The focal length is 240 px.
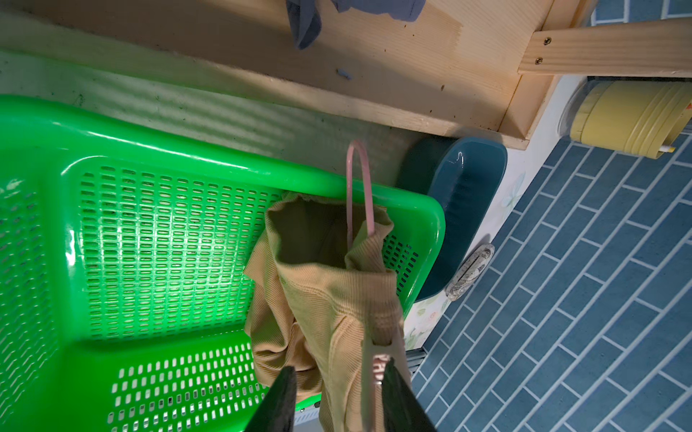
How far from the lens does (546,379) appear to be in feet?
1.858

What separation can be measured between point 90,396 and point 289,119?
0.294 meters

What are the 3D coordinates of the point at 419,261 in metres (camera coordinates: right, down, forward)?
(0.098, 0.035, 0.293)

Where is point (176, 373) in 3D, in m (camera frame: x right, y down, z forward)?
(-0.172, 0.141, 0.258)

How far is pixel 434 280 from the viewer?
441 mm

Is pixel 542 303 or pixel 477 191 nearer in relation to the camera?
pixel 477 191

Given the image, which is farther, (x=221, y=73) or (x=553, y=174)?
(x=553, y=174)

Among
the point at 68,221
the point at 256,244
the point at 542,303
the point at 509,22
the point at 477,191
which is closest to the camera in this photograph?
the point at 68,221

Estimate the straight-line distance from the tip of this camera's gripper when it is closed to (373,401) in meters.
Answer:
0.053

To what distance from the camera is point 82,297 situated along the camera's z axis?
20.7 centimetres

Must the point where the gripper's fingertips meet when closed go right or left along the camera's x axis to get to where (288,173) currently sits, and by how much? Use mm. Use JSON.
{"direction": "left", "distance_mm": 32}

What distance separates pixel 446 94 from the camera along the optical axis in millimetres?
308

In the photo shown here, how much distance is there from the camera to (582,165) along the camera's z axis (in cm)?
58.1

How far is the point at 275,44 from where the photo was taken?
193 millimetres

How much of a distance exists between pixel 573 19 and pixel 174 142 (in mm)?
478

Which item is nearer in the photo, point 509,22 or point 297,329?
point 297,329

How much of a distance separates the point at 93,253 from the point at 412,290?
317 mm

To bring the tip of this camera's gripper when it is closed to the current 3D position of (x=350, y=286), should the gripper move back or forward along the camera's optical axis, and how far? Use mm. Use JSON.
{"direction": "forward", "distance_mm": 48}

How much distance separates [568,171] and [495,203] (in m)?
0.238

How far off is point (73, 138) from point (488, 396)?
2.863 ft

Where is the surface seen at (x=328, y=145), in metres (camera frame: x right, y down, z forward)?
(-0.011, -0.087, 0.261)

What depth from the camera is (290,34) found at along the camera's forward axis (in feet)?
0.639

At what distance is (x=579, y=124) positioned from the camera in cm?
49.2

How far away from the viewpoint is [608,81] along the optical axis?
1.533 ft

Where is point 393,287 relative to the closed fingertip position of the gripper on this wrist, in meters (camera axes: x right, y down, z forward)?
(0.032, -0.020, 0.048)

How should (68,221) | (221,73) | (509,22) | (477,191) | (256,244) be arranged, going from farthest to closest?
1. (477,191)
2. (509,22)
3. (256,244)
4. (68,221)
5. (221,73)

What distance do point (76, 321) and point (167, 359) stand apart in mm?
87
